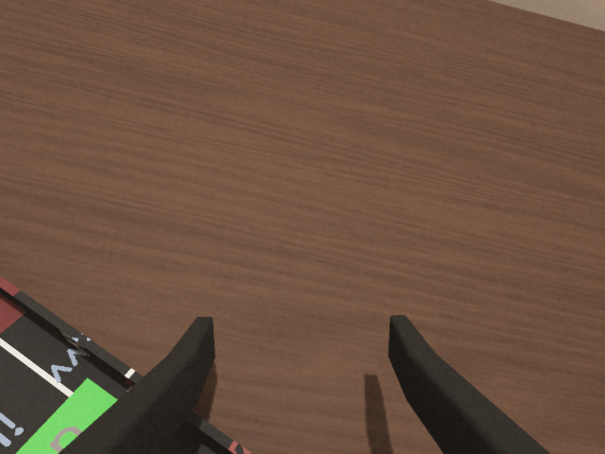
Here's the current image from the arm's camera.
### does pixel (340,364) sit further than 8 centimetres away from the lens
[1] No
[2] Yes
2

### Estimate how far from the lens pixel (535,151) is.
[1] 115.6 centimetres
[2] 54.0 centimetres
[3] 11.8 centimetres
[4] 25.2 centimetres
4

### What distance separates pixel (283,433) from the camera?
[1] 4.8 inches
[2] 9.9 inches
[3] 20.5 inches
1

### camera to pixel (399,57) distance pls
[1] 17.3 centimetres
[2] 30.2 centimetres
2

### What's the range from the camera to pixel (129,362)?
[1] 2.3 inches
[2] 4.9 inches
2

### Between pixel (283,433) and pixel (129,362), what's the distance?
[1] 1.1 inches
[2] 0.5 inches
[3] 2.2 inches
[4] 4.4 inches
3

